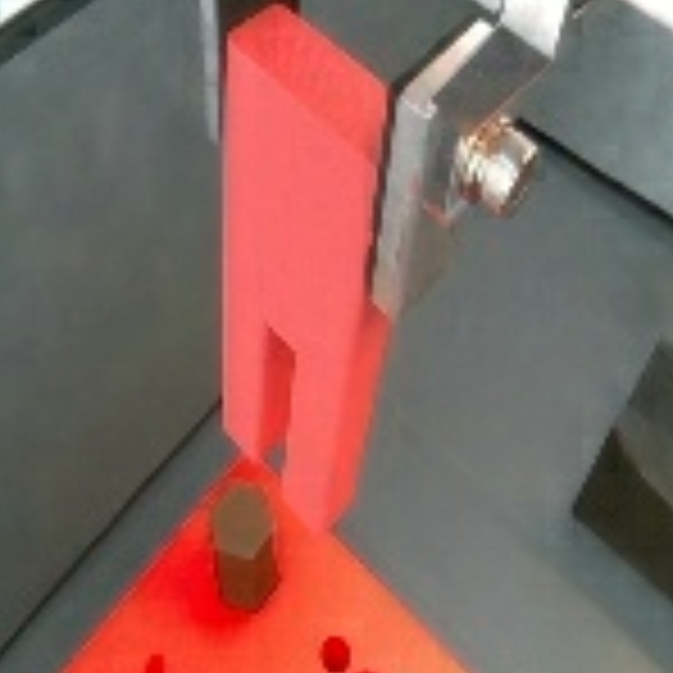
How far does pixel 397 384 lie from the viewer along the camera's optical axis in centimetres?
50.6

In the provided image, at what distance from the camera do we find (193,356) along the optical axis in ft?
1.548

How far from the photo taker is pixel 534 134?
63.7 cm

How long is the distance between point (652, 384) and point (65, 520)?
387 millimetres

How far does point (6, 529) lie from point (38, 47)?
8.46 inches

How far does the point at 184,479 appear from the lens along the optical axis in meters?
0.461

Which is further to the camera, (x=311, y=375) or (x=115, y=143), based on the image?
(x=115, y=143)

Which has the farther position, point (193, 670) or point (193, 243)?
point (193, 243)

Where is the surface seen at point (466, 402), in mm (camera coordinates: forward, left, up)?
(503, -89, -34)

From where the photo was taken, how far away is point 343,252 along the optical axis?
13.9 cm

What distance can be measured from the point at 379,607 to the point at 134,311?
0.205m

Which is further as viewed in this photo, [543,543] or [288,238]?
[543,543]

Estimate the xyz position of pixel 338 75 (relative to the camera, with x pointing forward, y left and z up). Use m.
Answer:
(0.134, 0.000, 0.037)

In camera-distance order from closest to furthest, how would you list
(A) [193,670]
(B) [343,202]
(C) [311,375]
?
(B) [343,202] < (C) [311,375] < (A) [193,670]

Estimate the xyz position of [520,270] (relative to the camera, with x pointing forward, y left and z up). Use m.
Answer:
(0.563, -0.141, 0.038)

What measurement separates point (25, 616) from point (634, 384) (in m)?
0.420

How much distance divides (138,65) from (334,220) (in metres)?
0.354

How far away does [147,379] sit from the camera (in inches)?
17.81

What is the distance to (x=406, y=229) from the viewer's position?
12.1cm

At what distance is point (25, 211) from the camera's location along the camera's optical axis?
40.4 cm

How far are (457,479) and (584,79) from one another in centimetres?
29.9

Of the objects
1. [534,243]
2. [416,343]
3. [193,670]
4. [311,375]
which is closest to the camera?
[311,375]

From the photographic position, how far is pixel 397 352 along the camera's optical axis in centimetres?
52.1
